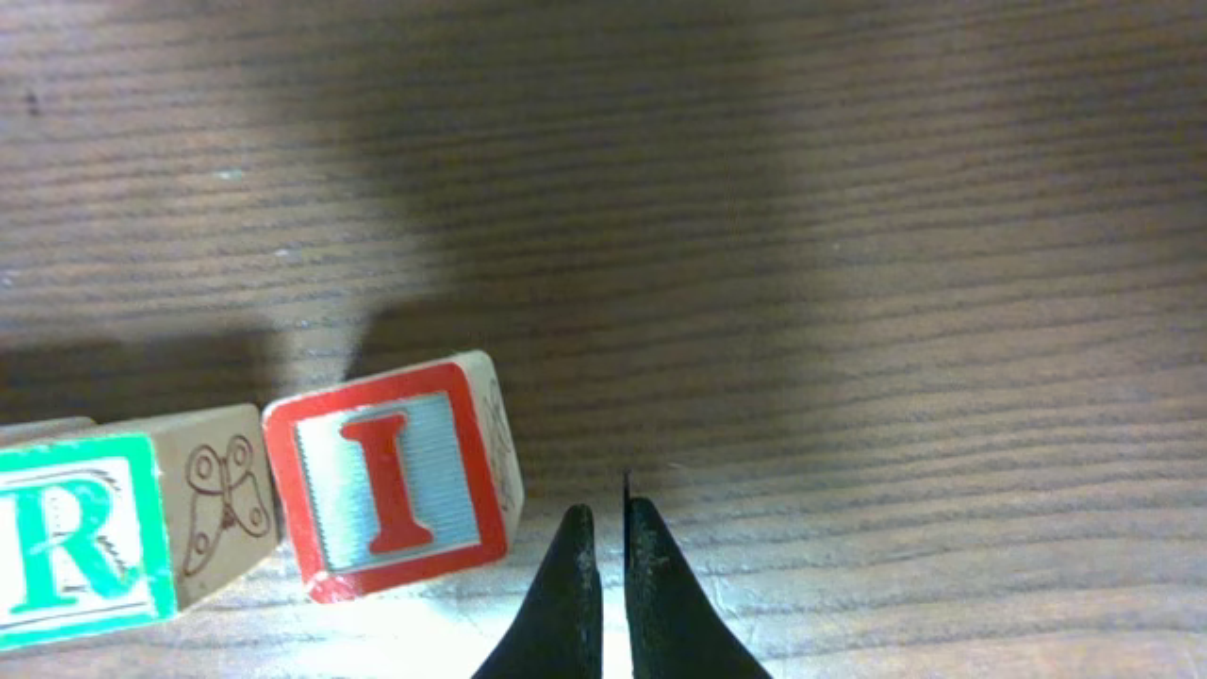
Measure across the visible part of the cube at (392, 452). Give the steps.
Actual span ≈ 3.0 cm
Edges: (373, 376), (423, 577)
Span in pixels = √((423 − 373)² + (577 − 376)²) = 207 px
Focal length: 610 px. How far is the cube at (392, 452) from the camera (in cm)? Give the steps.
Distance from the camera = focal length × actual span ÷ span in pixels = 610 × 3.0 ÷ 207 = 8.8 cm
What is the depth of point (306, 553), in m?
0.087
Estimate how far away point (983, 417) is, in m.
0.121
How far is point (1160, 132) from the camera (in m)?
0.122
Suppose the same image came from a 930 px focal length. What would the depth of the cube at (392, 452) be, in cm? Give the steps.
Distance from the camera = focal length × actual span ÷ span in pixels = 930 × 3.0 ÷ 207 = 13.5 cm
